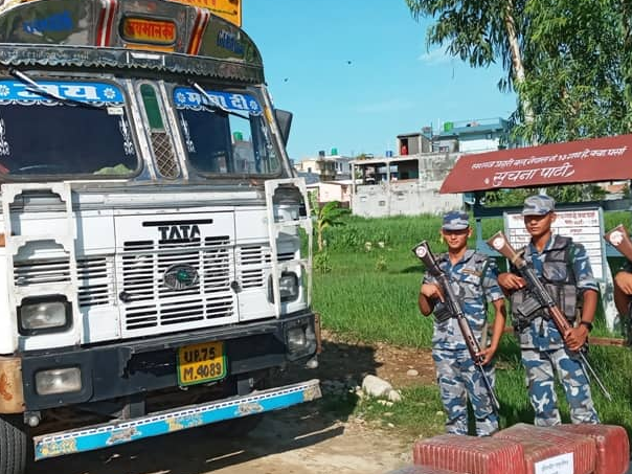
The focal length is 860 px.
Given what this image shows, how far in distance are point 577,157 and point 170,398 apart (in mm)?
4232

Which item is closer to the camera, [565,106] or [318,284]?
[565,106]

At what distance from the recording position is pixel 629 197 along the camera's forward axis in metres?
8.26

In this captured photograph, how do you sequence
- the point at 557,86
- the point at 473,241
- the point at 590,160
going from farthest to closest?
the point at 473,241 → the point at 557,86 → the point at 590,160

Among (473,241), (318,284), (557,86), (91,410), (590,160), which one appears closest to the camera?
(91,410)

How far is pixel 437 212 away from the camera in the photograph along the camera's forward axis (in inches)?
1864

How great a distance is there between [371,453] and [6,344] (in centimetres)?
293

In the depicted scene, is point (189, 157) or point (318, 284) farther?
point (318, 284)

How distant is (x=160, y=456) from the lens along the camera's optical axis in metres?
6.65

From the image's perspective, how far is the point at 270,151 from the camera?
6483 mm

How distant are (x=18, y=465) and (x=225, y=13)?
11.9 feet

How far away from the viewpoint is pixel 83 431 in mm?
5167

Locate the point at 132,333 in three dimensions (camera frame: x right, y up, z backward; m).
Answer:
(-1.15, -0.60, -5.34)

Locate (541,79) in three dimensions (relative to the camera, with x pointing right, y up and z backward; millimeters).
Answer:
(2724, 1908, -10635)

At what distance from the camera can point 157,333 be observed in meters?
5.44

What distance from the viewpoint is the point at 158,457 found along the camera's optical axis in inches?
261

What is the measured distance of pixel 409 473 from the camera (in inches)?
163

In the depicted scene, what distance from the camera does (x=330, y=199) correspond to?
2764cm

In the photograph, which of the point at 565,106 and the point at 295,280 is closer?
the point at 295,280

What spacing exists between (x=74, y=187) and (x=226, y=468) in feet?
8.02

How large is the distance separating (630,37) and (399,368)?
4057mm

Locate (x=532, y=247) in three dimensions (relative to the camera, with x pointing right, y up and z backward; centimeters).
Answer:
(133, -7, -539)

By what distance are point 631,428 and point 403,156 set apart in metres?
62.3
